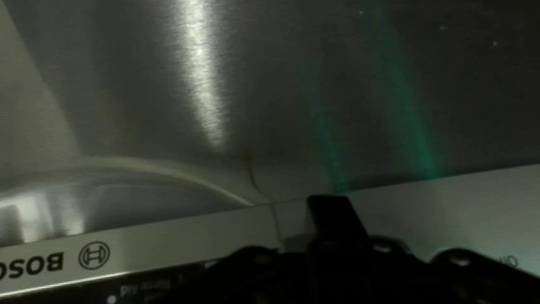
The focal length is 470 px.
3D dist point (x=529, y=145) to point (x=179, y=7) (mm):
215
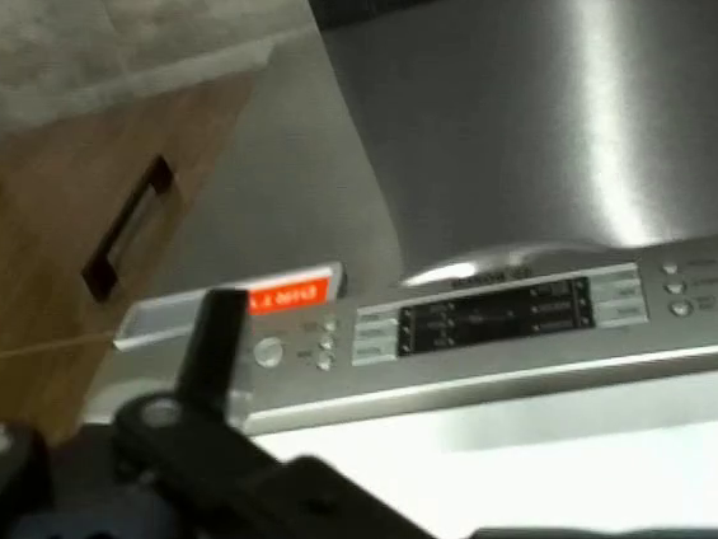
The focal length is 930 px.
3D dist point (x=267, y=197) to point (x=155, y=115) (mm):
444
